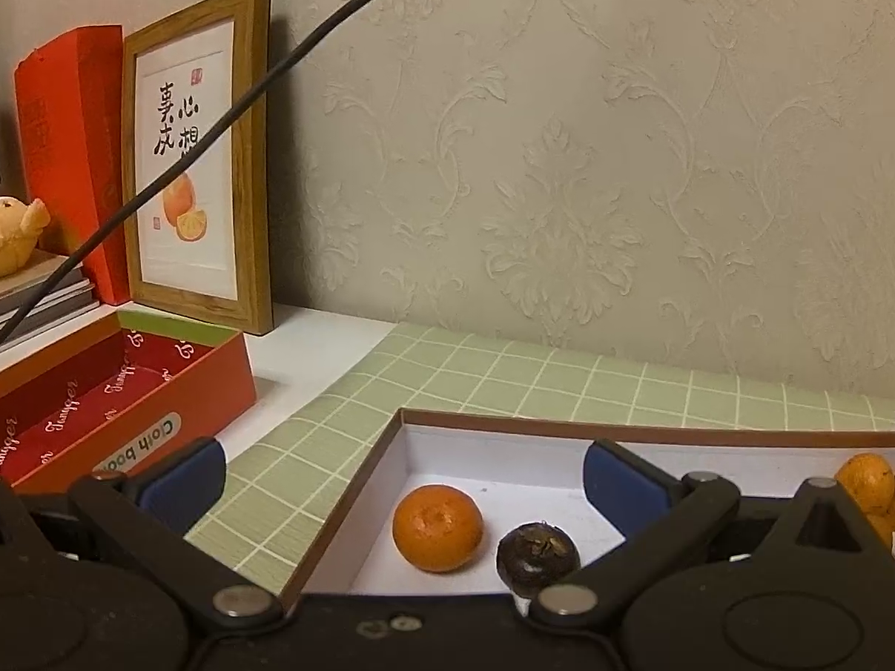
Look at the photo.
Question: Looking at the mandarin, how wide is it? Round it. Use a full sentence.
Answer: The real-world width of the mandarin is close to 4 centimetres.

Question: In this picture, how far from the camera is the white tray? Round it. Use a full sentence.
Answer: The camera sees the white tray at a depth of 32 centimetres.

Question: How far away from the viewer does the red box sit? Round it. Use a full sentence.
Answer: The depth at the red box is 43 centimetres.

